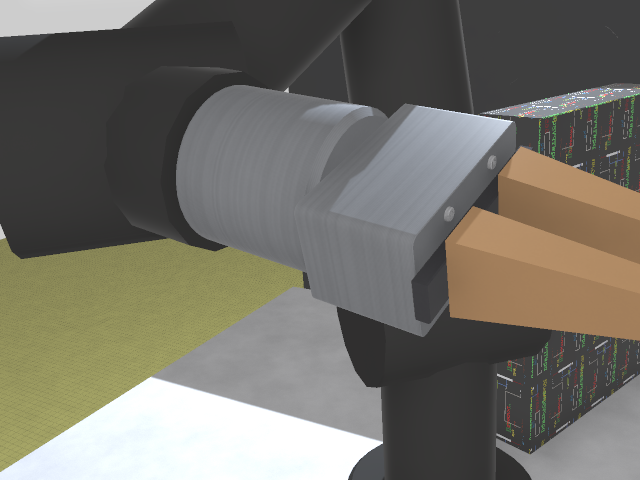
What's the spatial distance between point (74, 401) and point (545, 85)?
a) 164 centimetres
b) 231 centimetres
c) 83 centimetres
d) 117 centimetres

b

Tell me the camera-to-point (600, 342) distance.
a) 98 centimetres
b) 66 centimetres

b

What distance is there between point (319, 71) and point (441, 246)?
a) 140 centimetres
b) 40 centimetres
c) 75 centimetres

c

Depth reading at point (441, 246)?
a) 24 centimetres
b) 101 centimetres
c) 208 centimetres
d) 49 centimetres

a

